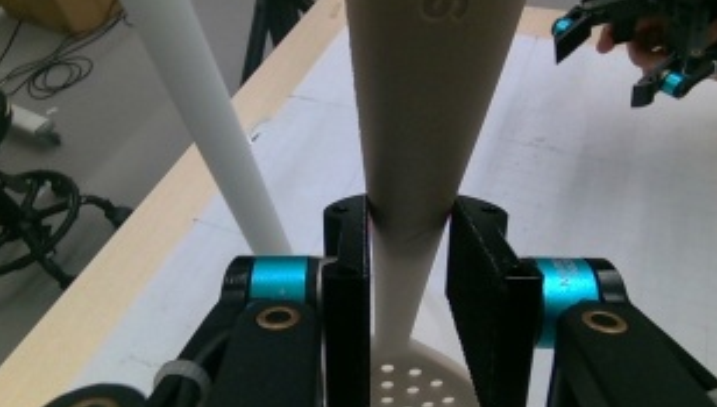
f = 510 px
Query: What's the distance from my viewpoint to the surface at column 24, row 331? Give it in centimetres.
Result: 120.1 cm
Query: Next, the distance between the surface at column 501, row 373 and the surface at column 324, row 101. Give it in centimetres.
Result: 55.0 cm
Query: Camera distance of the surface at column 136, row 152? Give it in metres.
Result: 1.549 m
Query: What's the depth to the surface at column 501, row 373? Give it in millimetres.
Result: 80 mm
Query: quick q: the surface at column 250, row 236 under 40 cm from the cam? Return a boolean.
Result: true
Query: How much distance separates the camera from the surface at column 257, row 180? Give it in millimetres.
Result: 215 mm
